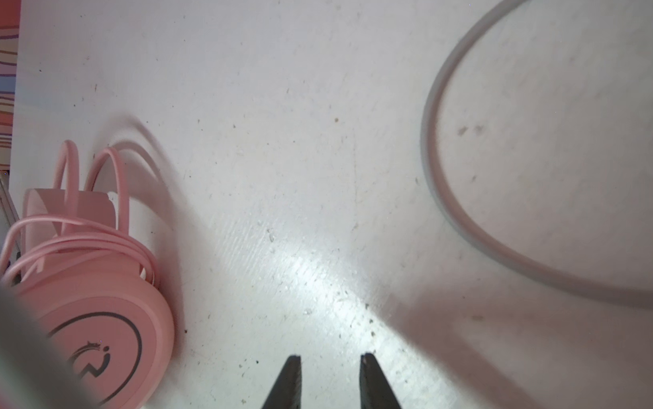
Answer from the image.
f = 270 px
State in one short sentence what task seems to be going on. The gripper seems to be moving over a white surface near a cable, perhaps to handle it, though the exact task isn't clear.
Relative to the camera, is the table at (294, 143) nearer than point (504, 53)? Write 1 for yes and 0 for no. 0
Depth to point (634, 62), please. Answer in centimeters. About 7.4 centimetres.
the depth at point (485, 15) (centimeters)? About 9.3 centimetres.
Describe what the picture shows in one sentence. A speckled white surface is seen from above, with a round pink object and coiled pink cord at the left, a curved grey cable at the upper right, and two dark gripper tips at the bottom edge.
